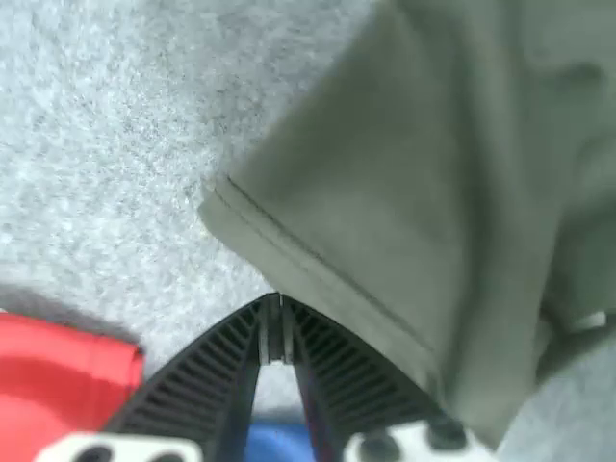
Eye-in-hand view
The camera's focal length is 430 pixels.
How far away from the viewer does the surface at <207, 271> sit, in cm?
Maybe 18.6 cm.

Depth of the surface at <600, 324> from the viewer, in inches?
The surface at <600, 324> sits about 6.7 in away.

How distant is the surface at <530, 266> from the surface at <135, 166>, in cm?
16.1 cm

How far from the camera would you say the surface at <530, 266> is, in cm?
Somewhere near 16.6 cm.

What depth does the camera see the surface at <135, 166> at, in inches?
I'd estimate 7.0 in.

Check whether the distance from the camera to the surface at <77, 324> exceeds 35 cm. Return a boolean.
False

